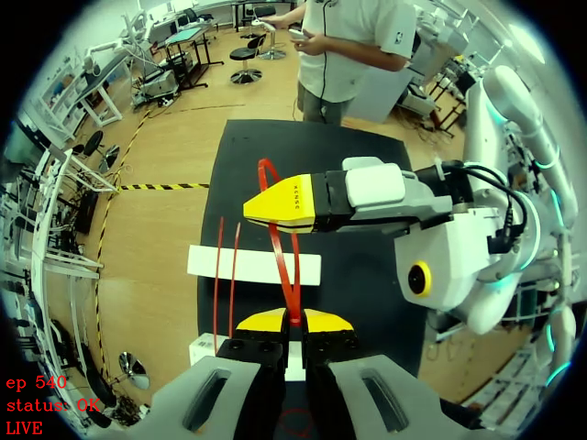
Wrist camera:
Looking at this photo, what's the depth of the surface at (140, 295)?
1052 mm

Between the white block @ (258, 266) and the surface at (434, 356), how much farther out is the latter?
791 mm

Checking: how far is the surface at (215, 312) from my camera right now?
421 mm

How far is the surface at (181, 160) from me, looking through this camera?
1357 mm

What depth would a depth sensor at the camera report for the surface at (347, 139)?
617 mm

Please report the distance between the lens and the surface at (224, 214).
503 mm

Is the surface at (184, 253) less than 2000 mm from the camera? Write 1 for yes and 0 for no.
1

